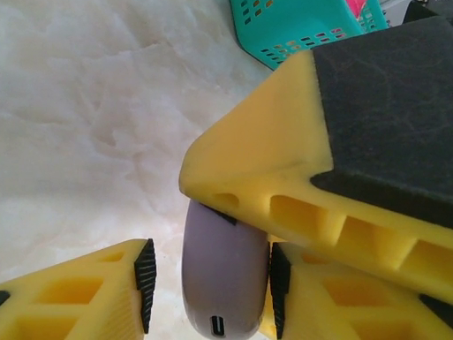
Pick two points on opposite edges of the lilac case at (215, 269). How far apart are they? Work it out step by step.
Actual size ~ 2.0 cm
Edges: (182, 267), (266, 274)
Size in the image = sqrt((266 - 182)**2 + (274 - 267)**2) = 84 px
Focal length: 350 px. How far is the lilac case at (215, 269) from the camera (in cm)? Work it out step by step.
Depth = focal length * actual size / size in the image = 350 * 2.0 / 84 = 8.3 cm
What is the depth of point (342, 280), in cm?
6.7
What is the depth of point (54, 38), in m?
0.171
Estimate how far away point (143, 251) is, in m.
0.082
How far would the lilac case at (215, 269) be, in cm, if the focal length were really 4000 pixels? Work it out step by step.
Depth = focal length * actual size / size in the image = 4000 * 2.0 / 84 = 95.2 cm
